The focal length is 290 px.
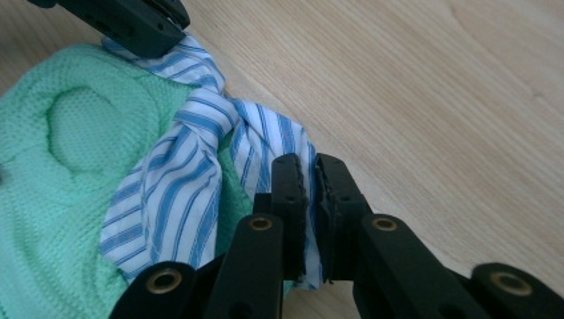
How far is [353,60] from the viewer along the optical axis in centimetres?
14.0

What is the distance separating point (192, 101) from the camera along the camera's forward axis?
0.324 ft

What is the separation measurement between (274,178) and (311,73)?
0.08 meters

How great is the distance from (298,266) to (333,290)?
4.5cm

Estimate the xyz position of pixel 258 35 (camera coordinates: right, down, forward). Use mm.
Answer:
(-11, -64, 148)

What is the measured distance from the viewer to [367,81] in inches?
5.35

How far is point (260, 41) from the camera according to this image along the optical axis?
147 mm

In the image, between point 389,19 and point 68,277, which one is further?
point 389,19

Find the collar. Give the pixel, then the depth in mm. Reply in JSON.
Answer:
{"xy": [194, 67], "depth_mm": 111}

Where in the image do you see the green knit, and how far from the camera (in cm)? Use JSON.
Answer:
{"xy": [59, 173], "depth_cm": 10.6}

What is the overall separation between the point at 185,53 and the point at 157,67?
0.01 meters

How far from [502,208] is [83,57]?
18.2 cm

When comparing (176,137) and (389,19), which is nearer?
(176,137)

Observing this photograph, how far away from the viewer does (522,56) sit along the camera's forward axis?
5.25 inches

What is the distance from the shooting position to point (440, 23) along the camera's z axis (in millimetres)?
142

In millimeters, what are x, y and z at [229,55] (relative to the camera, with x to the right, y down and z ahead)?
(-26, -53, 146)

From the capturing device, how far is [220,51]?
0.15 meters

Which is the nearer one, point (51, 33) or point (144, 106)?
point (144, 106)

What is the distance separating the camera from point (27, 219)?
10.1 centimetres
